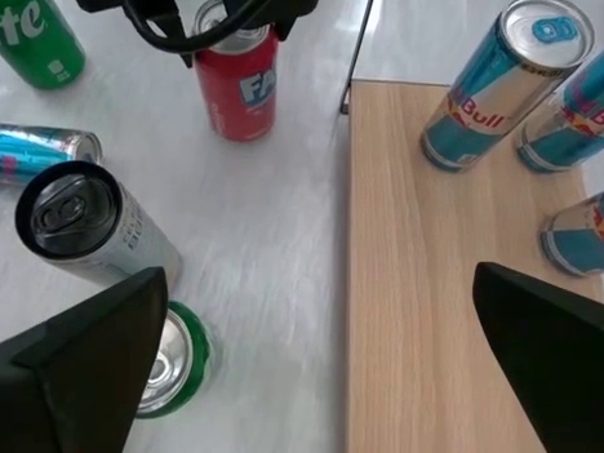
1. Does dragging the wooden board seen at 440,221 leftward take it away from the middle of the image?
no
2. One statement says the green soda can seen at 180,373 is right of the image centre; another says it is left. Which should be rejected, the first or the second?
the first
